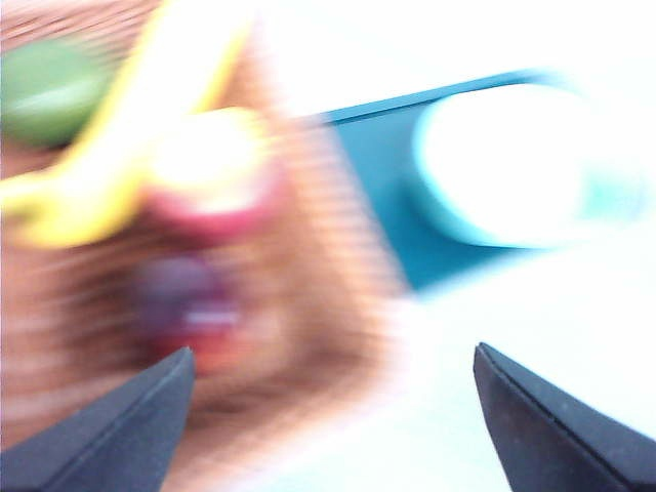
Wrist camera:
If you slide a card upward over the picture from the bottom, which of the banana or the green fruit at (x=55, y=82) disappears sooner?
the banana
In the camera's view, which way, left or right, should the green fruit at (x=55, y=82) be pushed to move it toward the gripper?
right
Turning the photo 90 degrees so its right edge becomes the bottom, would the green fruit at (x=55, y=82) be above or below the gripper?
above
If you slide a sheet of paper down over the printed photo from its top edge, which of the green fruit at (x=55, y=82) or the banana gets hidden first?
the green fruit
